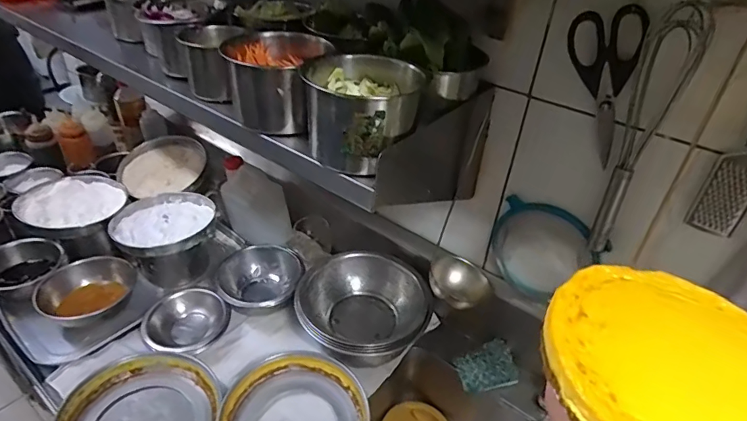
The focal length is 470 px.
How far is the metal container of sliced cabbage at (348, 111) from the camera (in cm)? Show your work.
Endpoints: (301, 78), (427, 78)
Actual span ≈ 16.3 cm
Span in the image = 427 - 301 = 126 px
Depth = focal length · actual span / span in the image = 470 · 16.3 / 126 = 60.8 cm
